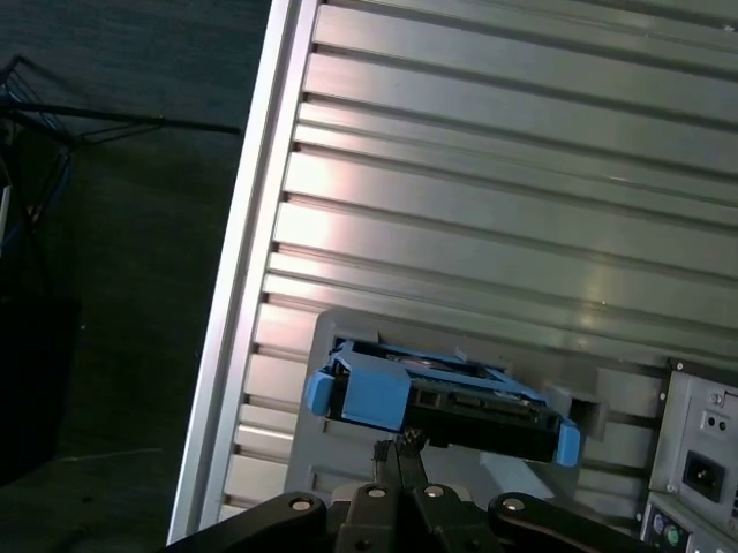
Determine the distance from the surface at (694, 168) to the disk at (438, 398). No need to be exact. Approx. 30 centimeters.
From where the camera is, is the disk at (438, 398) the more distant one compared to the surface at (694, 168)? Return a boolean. False
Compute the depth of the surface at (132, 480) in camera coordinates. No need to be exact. Approx. 116 centimeters.
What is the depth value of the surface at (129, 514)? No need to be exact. Approx. 116 centimeters.
